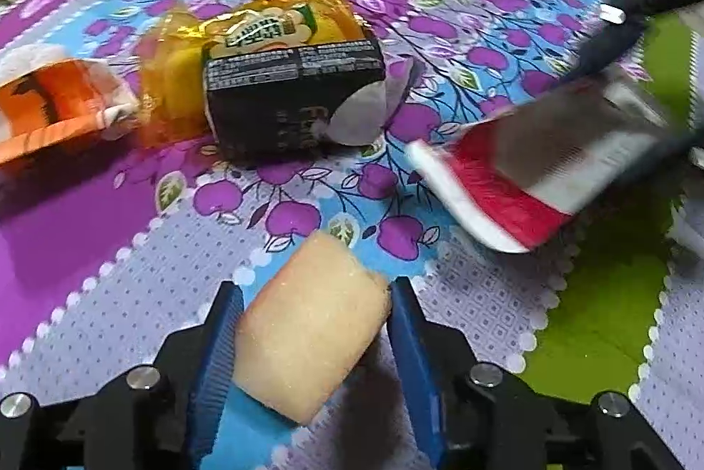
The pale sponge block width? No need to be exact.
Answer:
3 cm
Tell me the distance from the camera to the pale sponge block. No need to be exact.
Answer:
10 cm
